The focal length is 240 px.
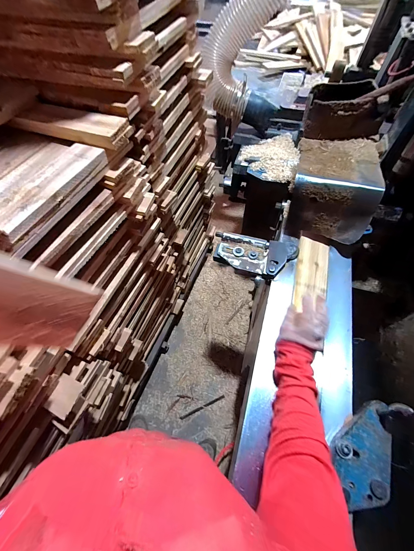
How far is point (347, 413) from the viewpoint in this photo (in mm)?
459

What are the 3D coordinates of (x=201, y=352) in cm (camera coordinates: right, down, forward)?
(-2.9, 44.1, 133.9)

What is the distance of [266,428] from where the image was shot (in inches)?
18.52

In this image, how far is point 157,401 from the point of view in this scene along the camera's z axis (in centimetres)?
121.1

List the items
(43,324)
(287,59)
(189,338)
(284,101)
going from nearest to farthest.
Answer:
(43,324)
(284,101)
(189,338)
(287,59)

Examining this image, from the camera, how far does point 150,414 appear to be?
1176 mm

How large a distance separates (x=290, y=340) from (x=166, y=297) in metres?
0.80

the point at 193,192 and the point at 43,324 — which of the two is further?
the point at 193,192

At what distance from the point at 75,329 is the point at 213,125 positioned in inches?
88.18

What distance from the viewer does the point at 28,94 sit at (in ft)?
1.91

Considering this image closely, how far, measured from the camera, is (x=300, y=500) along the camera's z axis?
0.30m

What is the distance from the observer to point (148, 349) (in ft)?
3.87

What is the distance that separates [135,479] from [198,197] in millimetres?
1112

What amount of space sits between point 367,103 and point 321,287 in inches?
18.53

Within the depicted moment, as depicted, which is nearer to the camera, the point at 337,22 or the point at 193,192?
the point at 193,192

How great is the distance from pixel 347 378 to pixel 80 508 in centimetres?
49.6

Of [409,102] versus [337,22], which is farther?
[337,22]

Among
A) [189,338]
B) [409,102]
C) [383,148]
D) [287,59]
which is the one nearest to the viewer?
[409,102]

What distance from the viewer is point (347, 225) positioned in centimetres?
63.5

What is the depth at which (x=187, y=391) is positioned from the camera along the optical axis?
1.24 meters

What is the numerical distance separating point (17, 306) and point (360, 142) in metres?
0.84

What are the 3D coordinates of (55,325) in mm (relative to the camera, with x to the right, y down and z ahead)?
(-173, 57, 269)

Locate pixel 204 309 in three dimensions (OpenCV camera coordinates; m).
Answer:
(-0.017, 0.214, 1.477)
